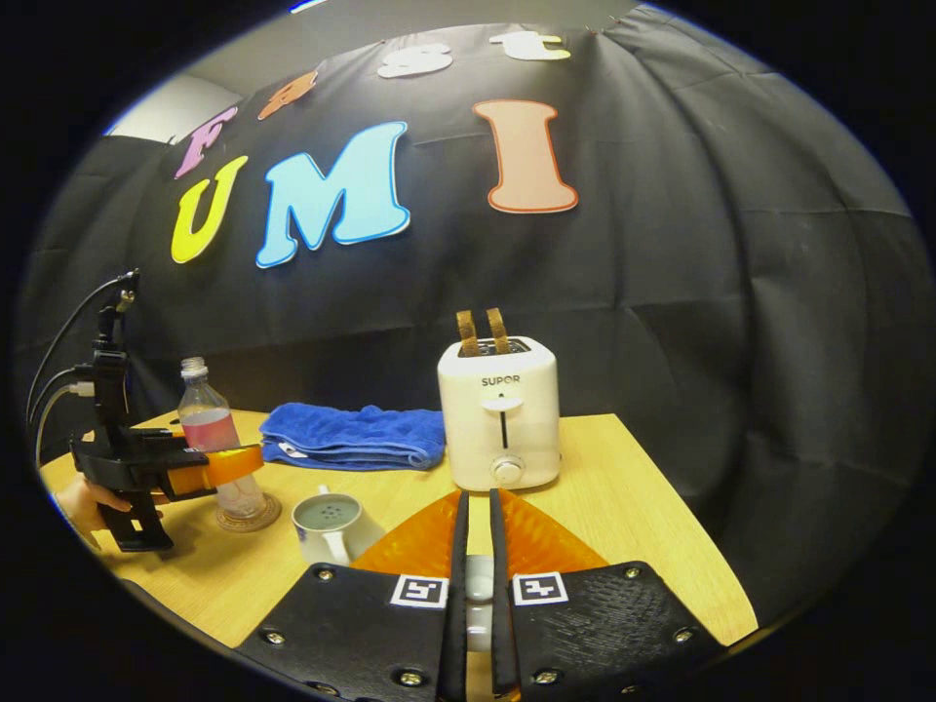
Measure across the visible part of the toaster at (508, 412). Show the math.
True size ≈ 11.7 cm
Edges: (443, 417), (558, 409)
Size in pixels = √((558 − 443)² + (417 − 409)²) = 115 px
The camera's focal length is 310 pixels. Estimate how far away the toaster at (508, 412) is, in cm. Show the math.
Distance = focal length × true size ÷ size in pixels = 310 × 11.7 ÷ 115 = 31.5 cm
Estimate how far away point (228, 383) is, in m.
0.581
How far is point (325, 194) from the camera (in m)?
0.478
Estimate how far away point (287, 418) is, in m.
0.479
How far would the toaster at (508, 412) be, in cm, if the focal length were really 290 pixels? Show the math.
Distance = focal length × true size ÷ size in pixels = 290 × 11.7 ÷ 115 = 29.5 cm
